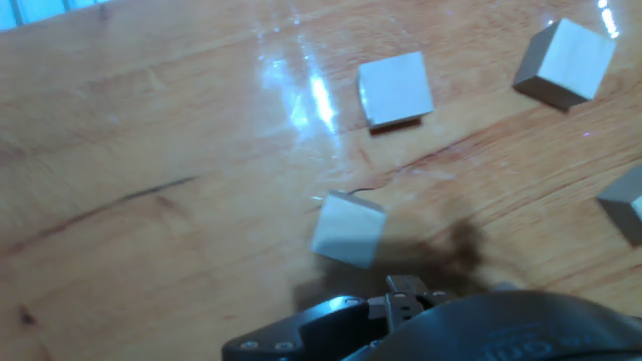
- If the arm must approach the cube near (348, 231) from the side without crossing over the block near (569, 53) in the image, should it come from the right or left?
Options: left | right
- left
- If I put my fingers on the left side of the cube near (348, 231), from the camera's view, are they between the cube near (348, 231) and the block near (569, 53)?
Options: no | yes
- no
